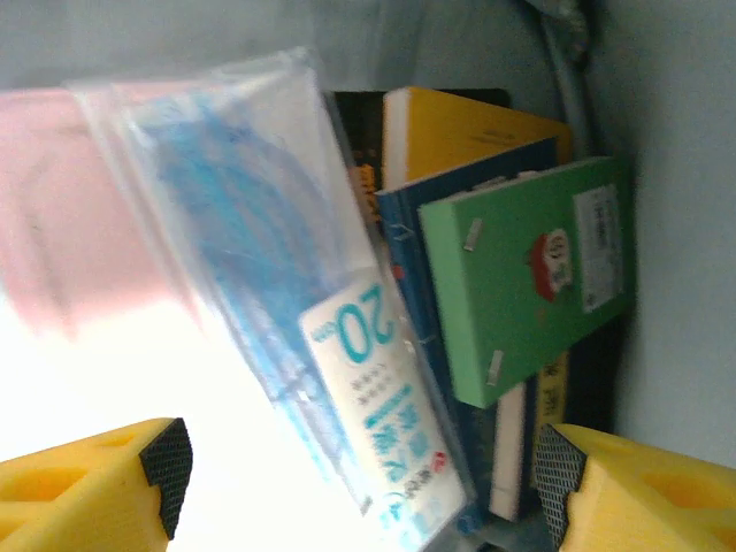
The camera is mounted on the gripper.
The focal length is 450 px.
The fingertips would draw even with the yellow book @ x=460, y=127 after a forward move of 15.0 cm.
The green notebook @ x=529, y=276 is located 14.1 cm from the end effector's fingertips.
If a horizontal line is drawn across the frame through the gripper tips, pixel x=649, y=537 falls below it.
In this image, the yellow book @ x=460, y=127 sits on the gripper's right.
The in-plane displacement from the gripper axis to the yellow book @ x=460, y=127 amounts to 4.5 cm to the right and 4.4 cm up.
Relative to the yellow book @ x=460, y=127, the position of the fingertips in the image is lower.
